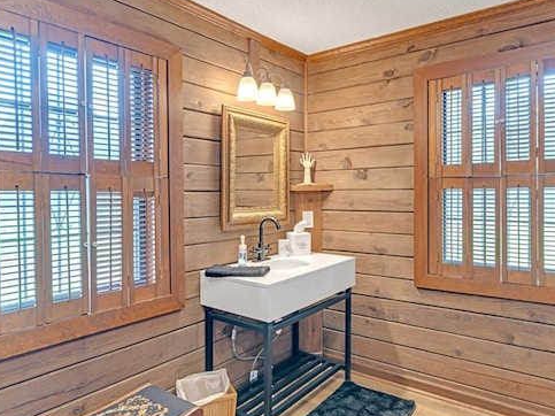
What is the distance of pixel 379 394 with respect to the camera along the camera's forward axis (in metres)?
2.52

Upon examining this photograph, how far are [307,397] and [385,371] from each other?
574 millimetres

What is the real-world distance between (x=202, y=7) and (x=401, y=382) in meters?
2.62

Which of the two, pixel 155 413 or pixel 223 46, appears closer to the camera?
pixel 155 413

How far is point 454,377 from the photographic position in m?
2.43

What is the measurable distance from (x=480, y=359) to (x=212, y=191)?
1.88 meters

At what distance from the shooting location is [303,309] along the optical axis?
2272 millimetres

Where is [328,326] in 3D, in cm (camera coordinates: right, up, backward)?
(38, -89, -299)

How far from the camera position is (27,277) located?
162 cm

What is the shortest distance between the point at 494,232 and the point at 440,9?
132 cm

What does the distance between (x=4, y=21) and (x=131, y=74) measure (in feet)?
1.69

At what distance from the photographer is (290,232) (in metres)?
2.83

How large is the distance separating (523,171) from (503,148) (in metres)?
0.16

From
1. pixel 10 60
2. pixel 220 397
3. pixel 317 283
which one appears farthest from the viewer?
pixel 317 283

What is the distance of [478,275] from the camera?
2.31 metres

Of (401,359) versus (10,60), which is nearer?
(10,60)

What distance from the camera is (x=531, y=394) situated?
218 cm

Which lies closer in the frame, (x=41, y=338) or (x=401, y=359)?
(x=41, y=338)

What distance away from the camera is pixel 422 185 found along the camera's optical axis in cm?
248

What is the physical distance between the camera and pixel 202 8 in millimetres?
2189

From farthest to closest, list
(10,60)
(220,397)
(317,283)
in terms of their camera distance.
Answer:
1. (317,283)
2. (220,397)
3. (10,60)

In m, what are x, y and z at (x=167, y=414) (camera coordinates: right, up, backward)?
(-0.43, -0.81, -1.62)

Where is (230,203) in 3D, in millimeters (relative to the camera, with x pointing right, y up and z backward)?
(-276, 25, -2379)
